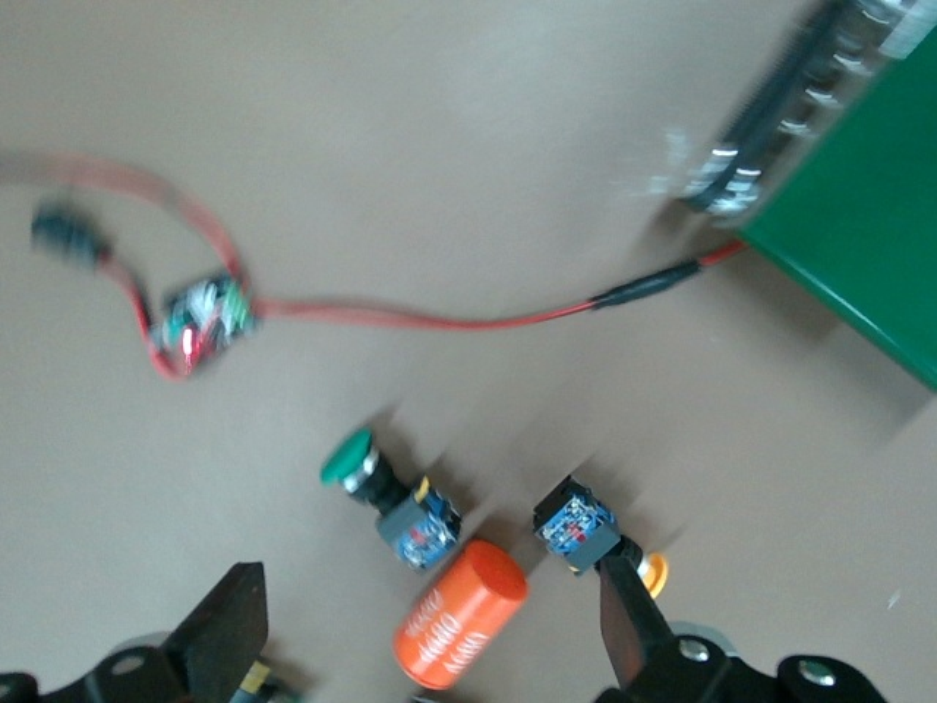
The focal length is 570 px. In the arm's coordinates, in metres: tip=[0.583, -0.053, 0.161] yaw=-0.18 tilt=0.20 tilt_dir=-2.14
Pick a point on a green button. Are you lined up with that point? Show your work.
Green button: pixel (374, 478)
Spot straight below the gripper: (478, 384)
Gap right in the picture ≈ -0.058 m
Gap up in the picture ≈ -0.047 m
Picture right, in the arm's axes = (cos(yaw), sin(yaw)) = (cos(-0.18), sin(-0.18)) = (0.984, -0.179)
Picture up, in the arm's axes = (-sin(yaw), cos(yaw)) = (0.179, 0.984)
Move = gap right · picture right + gap up · picture up = -0.058 · (0.984, -0.179) + (-0.047) · (0.179, 0.984) = (-0.065, -0.036) m
New position = tip + move = (0.583, -0.053) + (-0.065, -0.036) = (0.518, -0.089) m
Distance to move = √((-0.065)² + (-0.036)²) = 0.074 m
Lined up (within 0.02 m)? 0.074 ≥ 0.02, so no
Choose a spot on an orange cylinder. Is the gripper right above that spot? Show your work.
Orange cylinder: pixel (461, 614)
Spot straight below the gripper: (478, 384)
Gap right in the picture ≈ -0.009 m
Gap up in the picture ≈ -0.125 m
Picture right, in the arm's axes = (cos(yaw), sin(yaw)) = (cos(-0.18), sin(-0.18)) = (0.984, -0.179)
Picture up, in the arm's axes = (-sin(yaw), cos(yaw)) = (0.179, 0.984)
Move = gap right · picture right + gap up · picture up = -0.009 · (0.984, -0.179) + (-0.125) · (0.179, 0.984) = (-0.031, -0.121) m
New position = tip + move = (0.583, -0.053) + (-0.031, -0.121) = (0.552, -0.174) m
Distance to move = √((-0.031)² + (-0.121)²) = 0.125 m
Lined up (within 0.02 m)? 0.125 ≥ 0.02, so no
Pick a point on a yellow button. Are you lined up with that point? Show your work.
Yellow button: pixel (593, 530)
Spot straight below the gripper: (478, 384)
Gap right in the picture ≈ 0.065 m
Gap up in the picture ≈ -0.077 m
Picture right, in the arm's axes = (cos(yaw), sin(yaw)) = (cos(-0.18), sin(-0.18)) = (0.984, -0.179)
Picture up, in the arm's axes = (-sin(yaw), cos(yaw)) = (0.179, 0.984)
Move = gap right · picture right + gap up · picture up = 0.065 · (0.984, -0.179) + (-0.077) · (0.179, 0.984) = (0.050, -0.087) m
New position = tip + move = (0.583, -0.053) + (0.050, -0.087) = (0.633, -0.140) m
Distance to move = √(0.050² + (-0.087)²) = 0.100 m
Lined up (within 0.02 m)? 0.100 ≥ 0.02, so no
